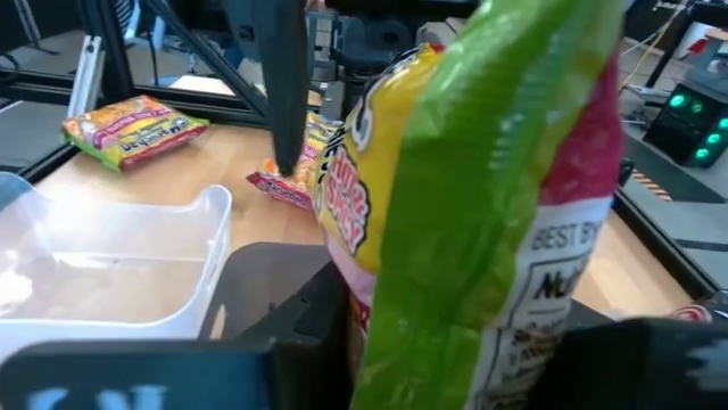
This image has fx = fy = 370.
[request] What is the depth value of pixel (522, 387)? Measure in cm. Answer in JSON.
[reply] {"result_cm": 6.1}
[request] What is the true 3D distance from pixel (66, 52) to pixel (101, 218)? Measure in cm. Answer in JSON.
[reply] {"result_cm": 346.7}
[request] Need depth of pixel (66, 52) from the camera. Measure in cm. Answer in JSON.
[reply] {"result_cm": 283.0}
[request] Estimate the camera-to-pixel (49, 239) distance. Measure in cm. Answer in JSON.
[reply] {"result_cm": 33.6}
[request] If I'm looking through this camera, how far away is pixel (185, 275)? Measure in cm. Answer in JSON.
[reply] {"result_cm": 32.7}
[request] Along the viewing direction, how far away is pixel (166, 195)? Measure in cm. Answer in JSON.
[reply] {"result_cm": 41.4}
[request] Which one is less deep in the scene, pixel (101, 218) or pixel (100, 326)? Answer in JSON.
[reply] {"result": "pixel (100, 326)"}
